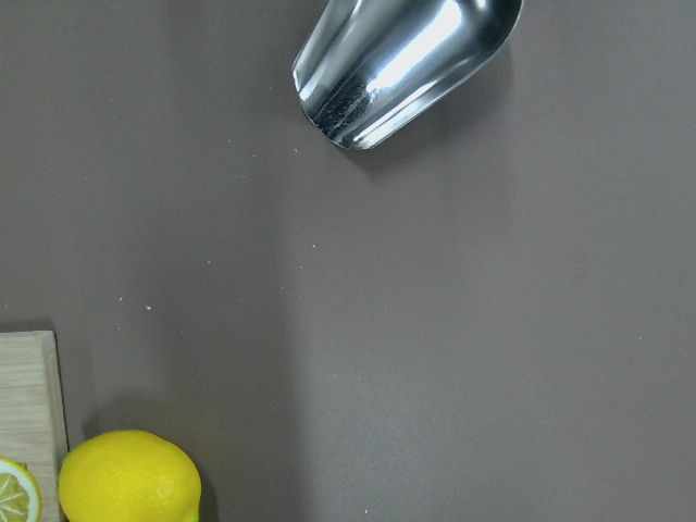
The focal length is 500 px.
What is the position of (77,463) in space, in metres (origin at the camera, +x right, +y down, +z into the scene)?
(-0.160, 0.121, 0.296)

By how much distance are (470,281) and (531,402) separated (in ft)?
0.29

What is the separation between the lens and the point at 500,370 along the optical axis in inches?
12.96

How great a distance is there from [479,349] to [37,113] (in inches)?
13.10

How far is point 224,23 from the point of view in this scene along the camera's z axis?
0.33 meters

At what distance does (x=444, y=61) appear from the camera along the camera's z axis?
0.29m

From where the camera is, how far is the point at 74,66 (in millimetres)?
332

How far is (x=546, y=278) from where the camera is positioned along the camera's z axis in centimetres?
32.4

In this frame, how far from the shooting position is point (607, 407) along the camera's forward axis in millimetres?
327

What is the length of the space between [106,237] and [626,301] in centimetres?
34.5

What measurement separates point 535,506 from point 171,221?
307 millimetres

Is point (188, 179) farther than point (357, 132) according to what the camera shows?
Yes

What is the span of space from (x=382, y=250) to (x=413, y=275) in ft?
0.09

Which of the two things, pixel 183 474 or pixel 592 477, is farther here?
pixel 592 477

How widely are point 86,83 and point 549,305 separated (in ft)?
1.11

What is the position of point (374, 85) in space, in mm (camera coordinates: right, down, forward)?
(15, -104, 301)

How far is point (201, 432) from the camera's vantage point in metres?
0.34

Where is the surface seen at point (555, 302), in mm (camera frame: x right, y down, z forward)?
(133, 28, 325)

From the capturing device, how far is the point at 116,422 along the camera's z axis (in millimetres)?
344

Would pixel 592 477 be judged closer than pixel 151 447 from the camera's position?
No

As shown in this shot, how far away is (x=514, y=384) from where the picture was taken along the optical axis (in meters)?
0.33
